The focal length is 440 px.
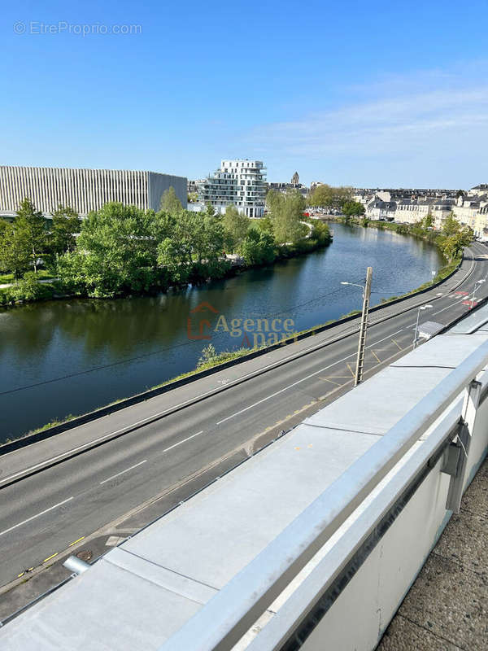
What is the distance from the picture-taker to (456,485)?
2967 millimetres

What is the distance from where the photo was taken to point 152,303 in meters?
44.7

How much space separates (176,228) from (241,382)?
1350 inches

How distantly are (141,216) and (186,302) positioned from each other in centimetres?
1343

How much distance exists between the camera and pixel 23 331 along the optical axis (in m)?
35.1

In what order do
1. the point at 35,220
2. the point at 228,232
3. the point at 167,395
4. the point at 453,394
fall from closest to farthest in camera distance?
1. the point at 453,394
2. the point at 167,395
3. the point at 35,220
4. the point at 228,232

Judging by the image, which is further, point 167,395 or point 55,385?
point 55,385

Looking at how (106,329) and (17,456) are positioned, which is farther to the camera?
(106,329)

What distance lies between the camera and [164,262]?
49094 millimetres

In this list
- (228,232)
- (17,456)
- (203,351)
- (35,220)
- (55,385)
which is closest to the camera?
(17,456)

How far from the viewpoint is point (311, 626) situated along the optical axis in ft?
5.83

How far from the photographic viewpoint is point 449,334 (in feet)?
24.9

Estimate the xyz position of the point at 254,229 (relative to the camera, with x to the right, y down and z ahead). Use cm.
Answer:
(171, -1503, 6838)

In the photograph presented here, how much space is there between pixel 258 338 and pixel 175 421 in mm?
16722

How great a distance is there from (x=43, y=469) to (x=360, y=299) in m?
41.7

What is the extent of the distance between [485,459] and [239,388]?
1934 centimetres

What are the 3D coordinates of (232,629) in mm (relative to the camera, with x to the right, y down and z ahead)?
(-32, 813, 1173)

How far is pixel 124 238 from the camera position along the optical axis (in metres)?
48.5

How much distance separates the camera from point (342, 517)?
1550 millimetres

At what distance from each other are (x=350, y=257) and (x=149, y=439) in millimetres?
68205

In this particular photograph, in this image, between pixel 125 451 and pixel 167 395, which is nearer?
pixel 125 451

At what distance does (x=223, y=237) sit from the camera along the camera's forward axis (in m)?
57.3

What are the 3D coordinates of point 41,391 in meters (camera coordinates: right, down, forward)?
(-11.69, 3.77, 25.27)
